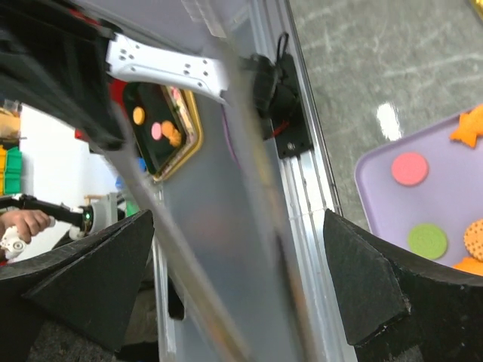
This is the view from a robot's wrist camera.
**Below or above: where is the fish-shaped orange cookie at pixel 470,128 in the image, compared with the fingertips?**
above

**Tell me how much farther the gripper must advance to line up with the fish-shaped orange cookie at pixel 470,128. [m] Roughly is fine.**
0.19

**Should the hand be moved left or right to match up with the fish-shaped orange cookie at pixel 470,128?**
right

